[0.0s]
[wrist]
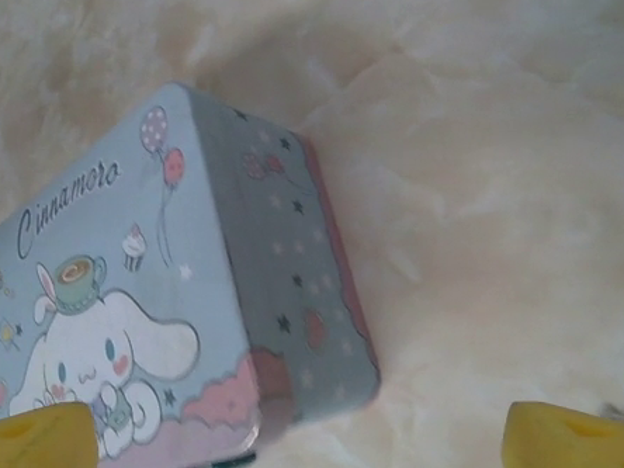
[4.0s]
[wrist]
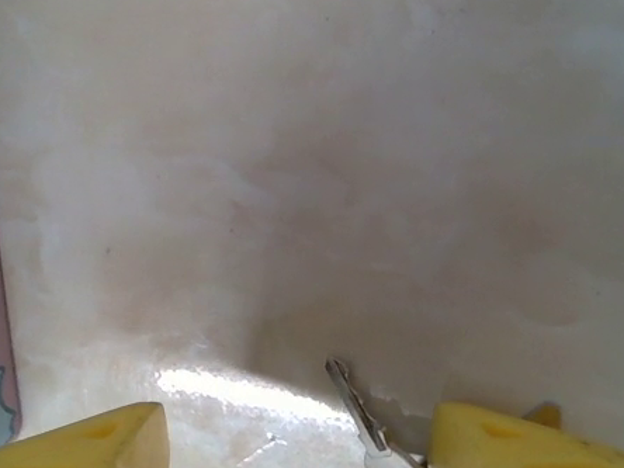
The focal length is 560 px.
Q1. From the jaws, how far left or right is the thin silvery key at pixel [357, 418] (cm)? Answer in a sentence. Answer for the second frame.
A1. Measured left/right from the fingertips, the thin silvery key at pixel [357, 418] sits 1.0cm to the right.

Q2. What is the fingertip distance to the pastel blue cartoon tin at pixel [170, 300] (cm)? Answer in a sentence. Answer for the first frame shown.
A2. The pastel blue cartoon tin at pixel [170, 300] sits 10.2cm from the gripper's fingertips.

